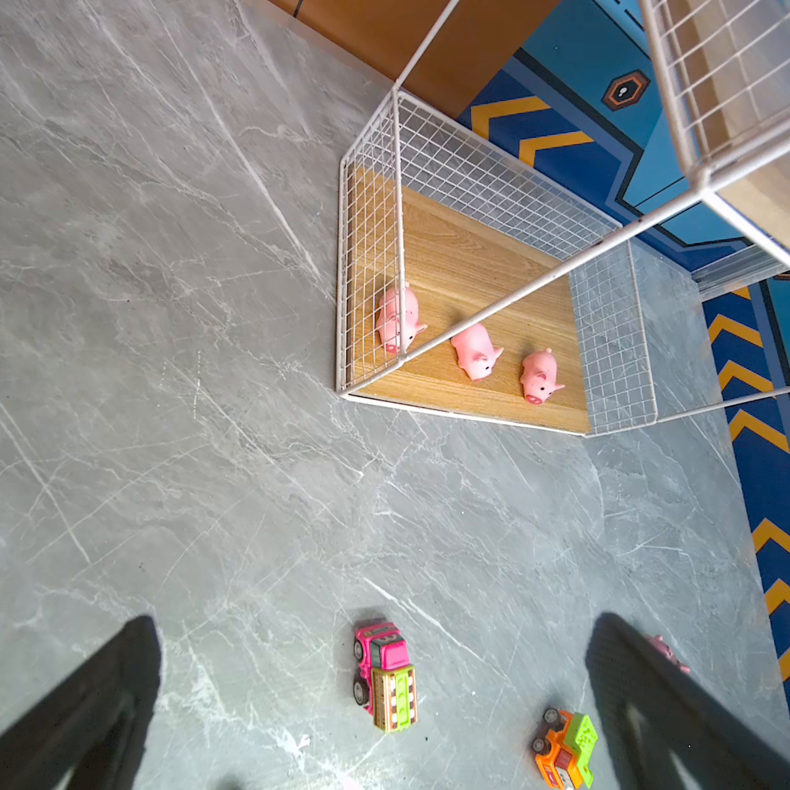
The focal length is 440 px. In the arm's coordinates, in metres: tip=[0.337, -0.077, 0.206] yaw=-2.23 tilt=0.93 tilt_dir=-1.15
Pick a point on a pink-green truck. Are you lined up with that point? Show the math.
Pink-green truck: at (386, 677)
Spot straight below the gripper: (188, 584)
Offset right in the picture ≈ 0.112 m
Offset up in the picture ≈ -0.051 m
Picture right, in the arm's axes = (cos(yaw), sin(yaw)) = (cos(-2.23), sin(-2.23)) = (-0.612, -0.790)
Picture up, in the arm's axes = (-sin(yaw), cos(yaw)) = (0.790, -0.612)
Move = offset right × picture right + offset up × picture up = 0.112 × (-0.612, -0.790) + (-0.051) × (0.790, -0.612) = (-0.109, -0.057) m
Goal = tip + move = (0.337, -0.077) + (-0.109, -0.057) = (0.228, -0.134) m
Distance to move = √((-0.109)² + (-0.057)²) = 0.123 m
Lined up (within 0.02 m)? 0.123 ≥ 0.02, so no
